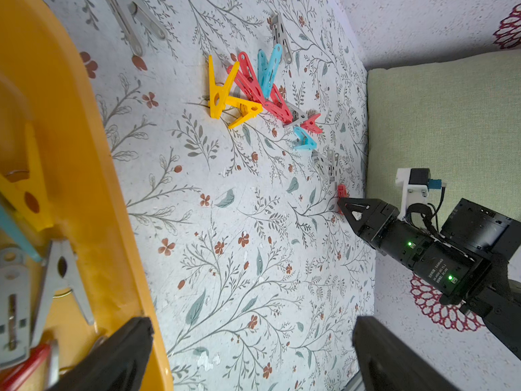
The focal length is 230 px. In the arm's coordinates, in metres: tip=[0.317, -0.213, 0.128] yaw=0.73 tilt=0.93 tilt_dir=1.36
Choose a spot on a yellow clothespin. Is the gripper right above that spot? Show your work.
Yellow clothespin: pixel (25, 193)
Spot straight below the gripper: (141, 271)
Gap right in the picture ≈ -0.065 m
Gap up in the picture ≈ 0.056 m
Picture right, in the arm's axes = (cos(yaw), sin(yaw)) = (cos(0.73), sin(0.73)) = (0.745, 0.667)
Picture up, in the arm's axes = (-sin(yaw), cos(yaw)) = (-0.667, 0.745)
Move = gap right · picture right + gap up · picture up = -0.065 · (0.745, 0.667) + 0.056 · (-0.667, 0.745) = (-0.086, -0.002) m
Target = tip + move = (0.317, -0.213) + (-0.086, -0.002) = (0.231, -0.215) m
Distance to move = √((-0.086)² + (-0.002)²) = 0.086 m
Lined up (within 0.02 m)? 0.086 ≥ 0.02, so no
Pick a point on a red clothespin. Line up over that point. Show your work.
Red clothespin: pixel (309, 125)
Spot straight below the gripper: (141, 271)
Gap right in the picture ≈ 0.247 m
Gap up in the picture ≈ 0.168 m
Picture right, in the arm's axes = (cos(yaw), sin(yaw)) = (cos(0.73), sin(0.73)) = (0.745, 0.667)
Picture up, in the arm's axes = (-sin(yaw), cos(yaw)) = (-0.667, 0.745)
Move = gap right · picture right + gap up · picture up = 0.247 · (0.745, 0.667) + 0.168 · (-0.667, 0.745) = (0.072, 0.290) m
Target = tip + move = (0.317, -0.213) + (0.072, 0.290) = (0.389, 0.077) m
Distance to move = √(0.072² + 0.290²) = 0.299 m
Lined up before the move (within 0.02 m)? 0.299 ≥ 0.02, so no
